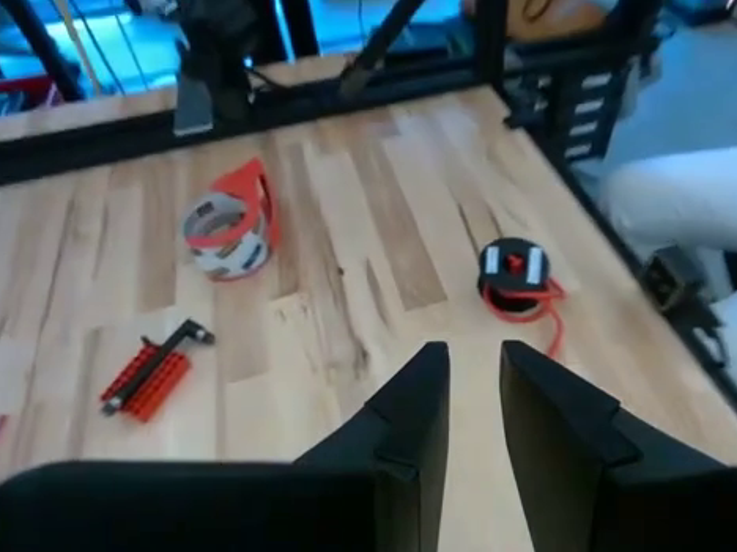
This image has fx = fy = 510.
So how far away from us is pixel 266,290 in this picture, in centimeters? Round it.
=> 53 centimeters
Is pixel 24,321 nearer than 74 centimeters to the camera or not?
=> yes
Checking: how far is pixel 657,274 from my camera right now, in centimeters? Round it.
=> 44 centimeters
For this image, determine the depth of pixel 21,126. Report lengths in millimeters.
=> 790 millimeters
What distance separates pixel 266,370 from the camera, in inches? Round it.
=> 19 inches
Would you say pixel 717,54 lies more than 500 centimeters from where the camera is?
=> no
